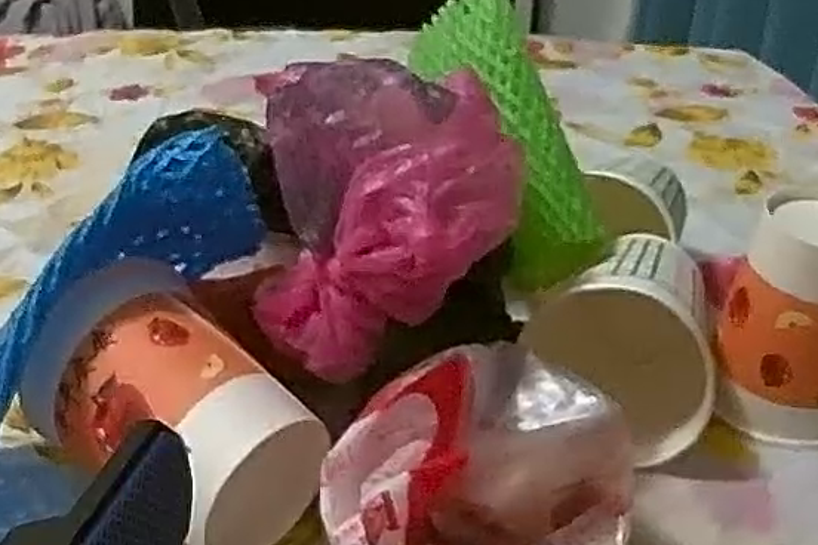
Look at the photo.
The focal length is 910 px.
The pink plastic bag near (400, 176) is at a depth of 23.5 centimetres.
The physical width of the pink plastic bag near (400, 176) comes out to 6.2 centimetres.
